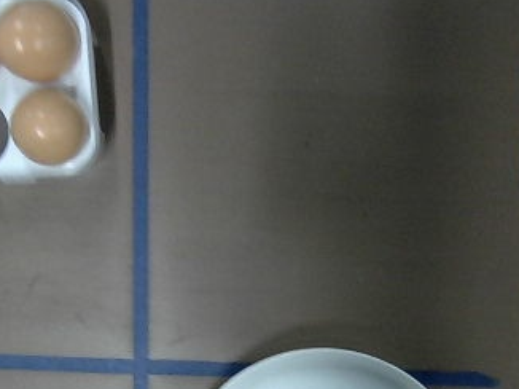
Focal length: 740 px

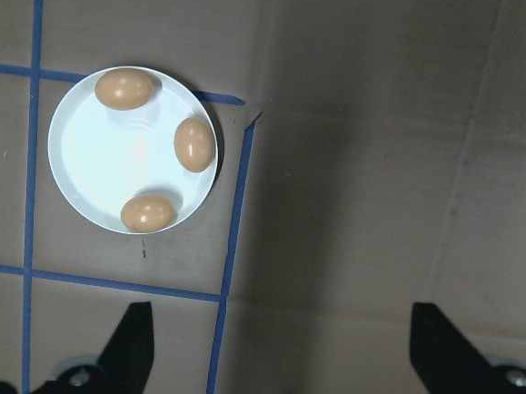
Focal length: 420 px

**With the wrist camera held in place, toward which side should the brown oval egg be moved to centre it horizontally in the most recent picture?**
right

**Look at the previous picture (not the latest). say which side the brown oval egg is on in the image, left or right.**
left

